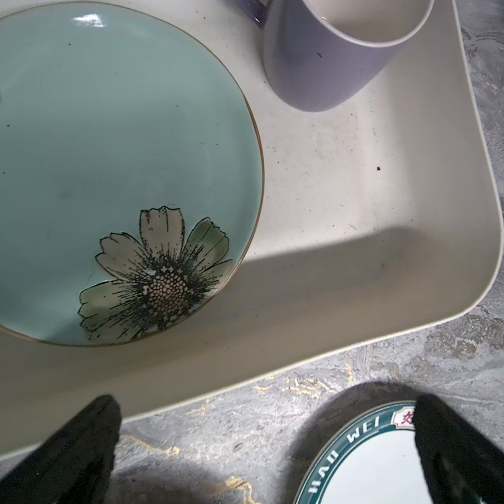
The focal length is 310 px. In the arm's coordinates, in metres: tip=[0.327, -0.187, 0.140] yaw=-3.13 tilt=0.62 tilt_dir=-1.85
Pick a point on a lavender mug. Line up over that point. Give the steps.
Lavender mug: pixel (320, 60)
Going straight down, the gripper lands at: (244, 371)
Gap right in the picture ≈ 0.045 m
Gap up in the picture ≈ 0.159 m
Picture right, in the arm's axes = (cos(yaw), sin(yaw)) = (cos(-3.13), sin(-3.13)) = (-1.000, -0.012)
Picture up, in the arm's axes = (-sin(yaw), cos(yaw)) = (0.012, -1.000)
Move = gap right · picture right + gap up · picture up = 0.045 · (-1.000, -0.012) + 0.159 · (0.012, -1.000) = (-0.043, -0.160) m
Target = tip + move = (0.327, -0.187) + (-0.043, -0.160) = (0.284, -0.347) m
Distance to move = √((-0.043)² + (-0.160)²) = 0.166 m
Lined up before moving (within 0.02 m)? 0.166 ≥ 0.02, so no
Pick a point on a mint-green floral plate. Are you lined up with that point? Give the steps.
Mint-green floral plate: pixel (86, 158)
Going straight down, the gripper lands at: (244, 371)
Gap right in the picture ≈ -0.095 m
Gap up in the picture ≈ 0.114 m
Picture right, in the arm's axes = (cos(yaw), sin(yaw)) = (cos(-3.13), sin(-3.13)) = (-1.000, -0.012)
Picture up, in the arm's axes = (-sin(yaw), cos(yaw)) = (0.012, -1.000)
Move = gap right · picture right + gap up · picture up = -0.095 · (-1.000, -0.012) + 0.114 · (0.012, -1.000) = (0.096, -0.113) m
Target = tip + move = (0.327, -0.187) + (0.096, -0.113) = (0.423, -0.300) m
Distance to move = √(0.096² + (-0.113)²) = 0.148 m
Lined up (within 0.02 m)? 0.148 ≥ 0.02, so no
